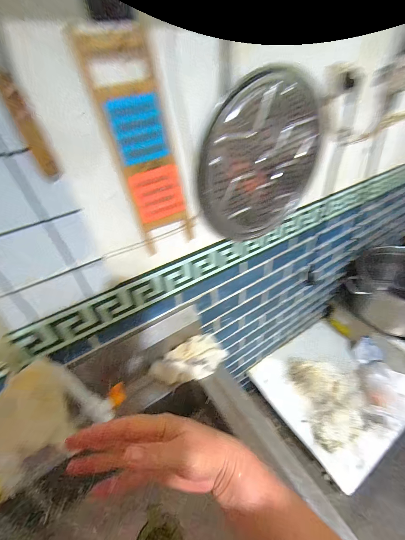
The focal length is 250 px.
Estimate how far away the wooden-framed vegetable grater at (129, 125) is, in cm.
42.9
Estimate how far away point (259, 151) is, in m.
0.57
